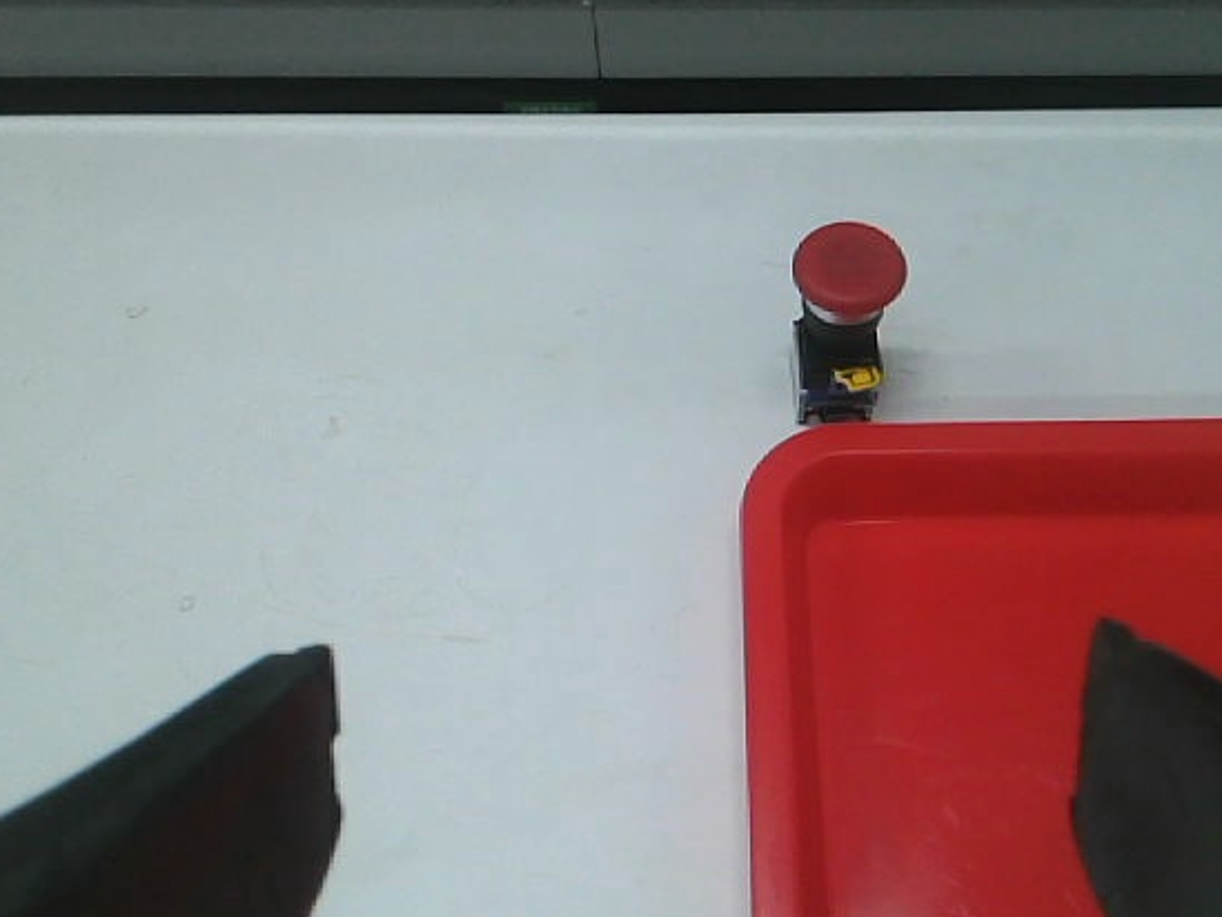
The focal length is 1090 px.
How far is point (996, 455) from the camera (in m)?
0.38
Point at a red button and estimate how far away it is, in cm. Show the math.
Position in the image: (849, 268)
Opposite edges: (793, 270), (907, 270)
Span in pixels = 907 - 793 = 114 px
Actual span ≈ 3.8 cm
Depth = focal length * actual span / span in pixels = 1090 * 3.8 / 114 = 36.3 cm
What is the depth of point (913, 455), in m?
0.38
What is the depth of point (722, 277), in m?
0.47
